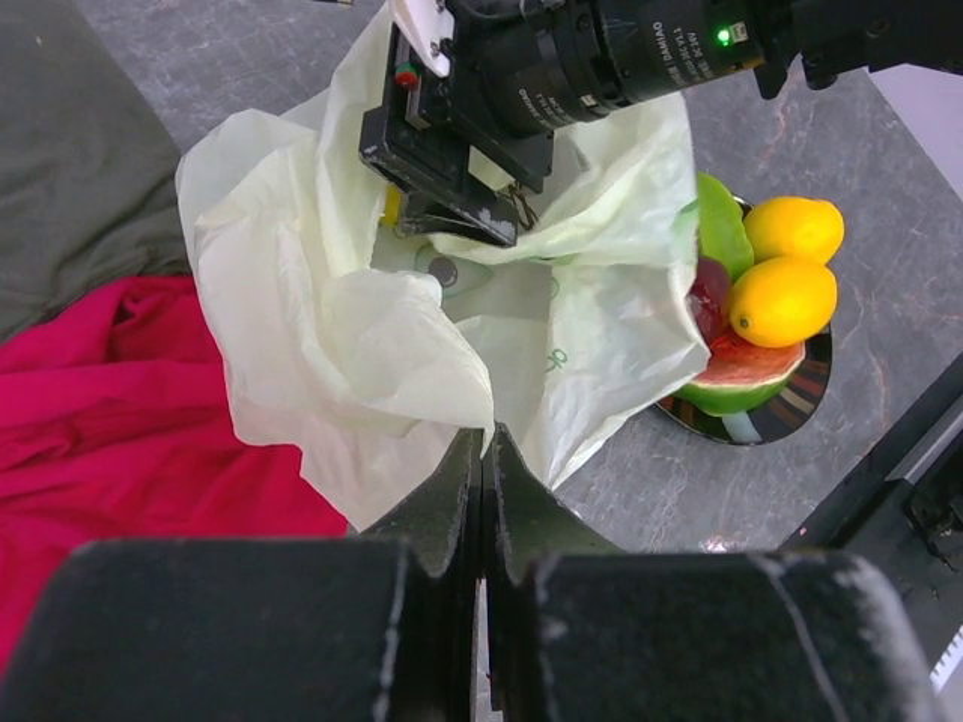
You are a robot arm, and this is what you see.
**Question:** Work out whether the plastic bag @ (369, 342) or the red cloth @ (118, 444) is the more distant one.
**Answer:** The red cloth

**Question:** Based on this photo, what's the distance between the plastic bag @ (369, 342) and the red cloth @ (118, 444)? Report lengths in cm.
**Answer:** 20.2 cm

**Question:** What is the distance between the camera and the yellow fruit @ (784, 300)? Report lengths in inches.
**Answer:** 16.0 in

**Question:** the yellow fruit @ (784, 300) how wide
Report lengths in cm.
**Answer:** 7.4 cm

